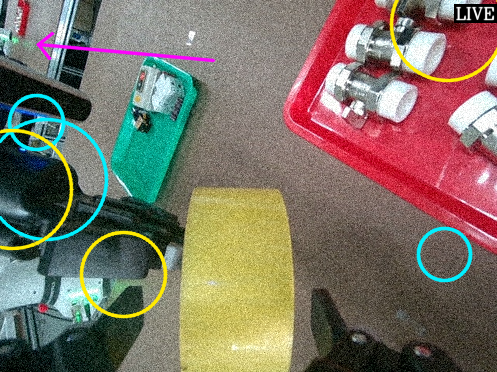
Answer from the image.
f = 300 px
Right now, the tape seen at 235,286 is 0.043 metres from the gripper tips.
